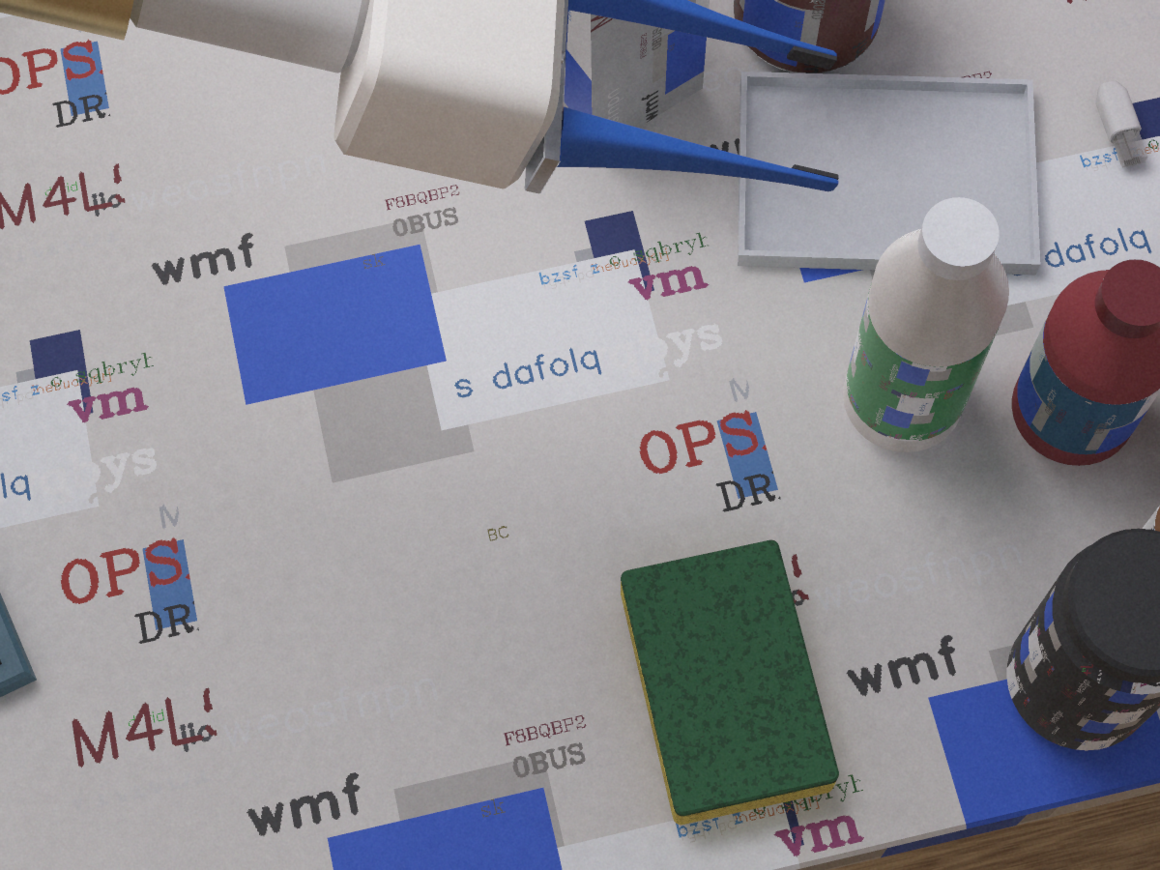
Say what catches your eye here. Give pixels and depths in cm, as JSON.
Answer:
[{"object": "tray", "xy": [884, 164], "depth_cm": 101.7}, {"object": "plug", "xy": [1120, 123], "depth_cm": 101.2}]

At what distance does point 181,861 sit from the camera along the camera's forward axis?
90.4 cm

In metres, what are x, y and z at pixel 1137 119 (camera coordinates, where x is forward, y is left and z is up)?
(1.014, -0.271, 0.154)

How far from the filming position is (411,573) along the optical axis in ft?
3.115

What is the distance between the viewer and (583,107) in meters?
0.993

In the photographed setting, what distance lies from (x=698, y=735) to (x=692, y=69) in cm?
32.8

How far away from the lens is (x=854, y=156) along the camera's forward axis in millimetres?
1019

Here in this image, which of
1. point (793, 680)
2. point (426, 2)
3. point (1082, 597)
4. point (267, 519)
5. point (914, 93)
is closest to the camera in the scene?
point (426, 2)

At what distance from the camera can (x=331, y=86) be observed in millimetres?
1041

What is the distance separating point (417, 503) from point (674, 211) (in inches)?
7.57

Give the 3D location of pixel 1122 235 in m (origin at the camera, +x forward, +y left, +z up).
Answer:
(1.005, -0.262, 0.096)

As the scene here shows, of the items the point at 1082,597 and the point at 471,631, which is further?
the point at 471,631

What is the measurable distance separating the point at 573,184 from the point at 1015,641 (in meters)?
0.306

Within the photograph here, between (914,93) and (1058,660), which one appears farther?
(914,93)

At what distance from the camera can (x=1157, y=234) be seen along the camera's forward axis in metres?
1.005

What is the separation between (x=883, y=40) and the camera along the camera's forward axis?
104.6cm

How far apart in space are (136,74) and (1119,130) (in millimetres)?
487

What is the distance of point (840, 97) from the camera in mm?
1031
